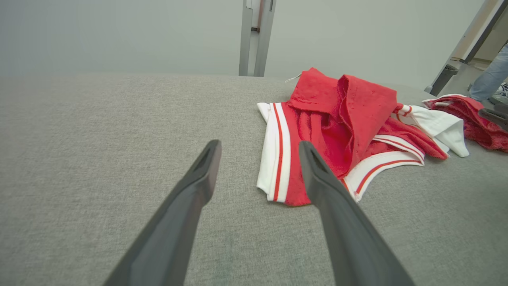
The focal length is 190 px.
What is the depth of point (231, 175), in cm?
19.5
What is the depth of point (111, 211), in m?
0.154
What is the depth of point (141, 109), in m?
0.260
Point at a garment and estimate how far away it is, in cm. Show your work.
Location: (334, 114)
Edge pixels: (305, 71), (363, 192)
Size in pixels = √((363 − 305)² + (192 − 71)²) = 134 px
Physical size ≈ 17.4 cm
Depth = focal length × physical size ÷ size in pixels = 190 × 17.4 ÷ 134 = 24.7 cm
